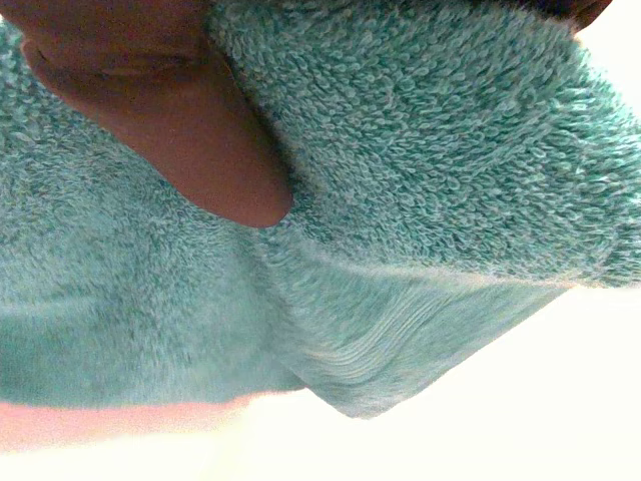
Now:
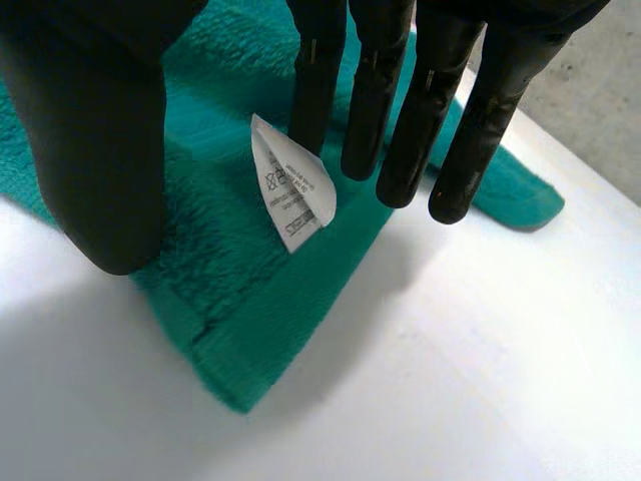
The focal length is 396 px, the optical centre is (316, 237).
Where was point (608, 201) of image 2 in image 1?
out of view
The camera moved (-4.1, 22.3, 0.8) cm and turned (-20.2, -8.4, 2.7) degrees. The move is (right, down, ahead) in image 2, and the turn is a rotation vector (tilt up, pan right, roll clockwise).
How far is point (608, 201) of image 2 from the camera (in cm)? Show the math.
In image 1: out of view, so can't triangulate
Depth ≈ 48.8 cm
